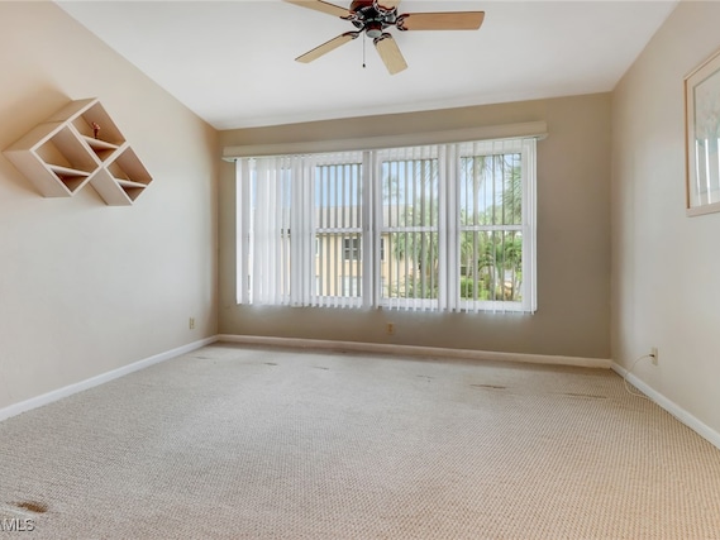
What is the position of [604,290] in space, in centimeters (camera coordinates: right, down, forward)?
(224, 19, 356)

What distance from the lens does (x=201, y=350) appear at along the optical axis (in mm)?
4038

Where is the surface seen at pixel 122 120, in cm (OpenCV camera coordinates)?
(-198, -125, 314)

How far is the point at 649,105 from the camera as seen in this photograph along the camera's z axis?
2782 mm

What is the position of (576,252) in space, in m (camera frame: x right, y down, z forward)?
(2.01, -0.17, 3.59)

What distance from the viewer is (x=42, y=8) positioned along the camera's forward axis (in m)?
2.51

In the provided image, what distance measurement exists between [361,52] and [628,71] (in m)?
2.18

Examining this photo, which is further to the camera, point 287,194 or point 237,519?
point 287,194

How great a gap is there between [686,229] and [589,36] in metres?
1.53

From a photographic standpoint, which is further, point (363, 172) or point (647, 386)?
point (363, 172)

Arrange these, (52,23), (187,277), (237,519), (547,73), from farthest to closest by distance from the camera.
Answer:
(187,277) > (547,73) > (52,23) > (237,519)

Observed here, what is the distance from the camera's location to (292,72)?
131 inches

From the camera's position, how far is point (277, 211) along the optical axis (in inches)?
169

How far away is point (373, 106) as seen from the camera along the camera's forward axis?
3.91m

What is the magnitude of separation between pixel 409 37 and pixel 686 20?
1671mm

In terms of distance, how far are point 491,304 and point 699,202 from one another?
1839 mm

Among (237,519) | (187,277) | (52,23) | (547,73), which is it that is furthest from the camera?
(187,277)

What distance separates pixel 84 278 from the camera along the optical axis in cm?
284

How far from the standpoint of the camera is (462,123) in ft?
12.4

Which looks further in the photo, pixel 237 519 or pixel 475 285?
pixel 475 285

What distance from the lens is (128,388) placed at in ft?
9.37

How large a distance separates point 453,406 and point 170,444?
5.70 feet

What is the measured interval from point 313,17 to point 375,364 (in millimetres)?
2825
